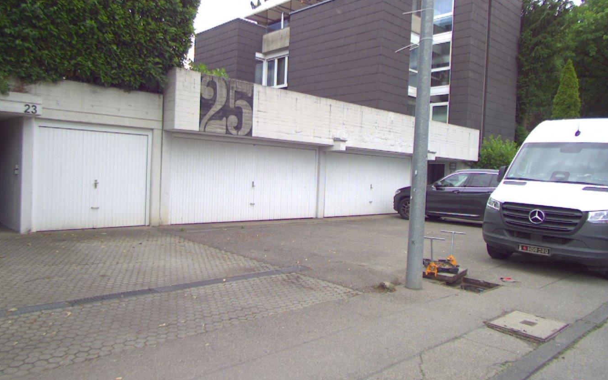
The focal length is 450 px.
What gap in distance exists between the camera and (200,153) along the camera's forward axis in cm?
1089

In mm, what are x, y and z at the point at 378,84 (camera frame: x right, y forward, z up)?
(3010, 19114, 4209)

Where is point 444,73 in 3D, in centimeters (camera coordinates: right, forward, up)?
(644, 2193, 521)

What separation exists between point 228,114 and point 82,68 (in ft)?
11.3

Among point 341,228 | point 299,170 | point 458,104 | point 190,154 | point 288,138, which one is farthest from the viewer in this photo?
point 458,104

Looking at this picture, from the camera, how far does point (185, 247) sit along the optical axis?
303 inches

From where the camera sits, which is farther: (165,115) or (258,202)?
(258,202)

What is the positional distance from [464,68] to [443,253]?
1455cm

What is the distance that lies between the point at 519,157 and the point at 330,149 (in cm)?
638

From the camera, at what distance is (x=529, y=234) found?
7606 mm

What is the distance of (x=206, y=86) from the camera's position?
10218 millimetres

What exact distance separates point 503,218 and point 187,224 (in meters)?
6.51

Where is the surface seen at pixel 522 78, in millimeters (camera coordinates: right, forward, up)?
(11194, 24923, 5568)

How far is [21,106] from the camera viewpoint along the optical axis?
7.38m

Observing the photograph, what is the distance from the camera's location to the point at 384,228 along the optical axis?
38.4ft

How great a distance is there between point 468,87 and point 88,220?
17.4 meters

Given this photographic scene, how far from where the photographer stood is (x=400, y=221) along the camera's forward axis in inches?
543

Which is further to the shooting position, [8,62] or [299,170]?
[299,170]

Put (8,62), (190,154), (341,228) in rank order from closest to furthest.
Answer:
(8,62) < (190,154) < (341,228)

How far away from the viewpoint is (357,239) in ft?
31.7

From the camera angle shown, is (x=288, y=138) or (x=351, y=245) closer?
(x=351, y=245)

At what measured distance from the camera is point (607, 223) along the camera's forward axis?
277 inches

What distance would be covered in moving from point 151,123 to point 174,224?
231 centimetres
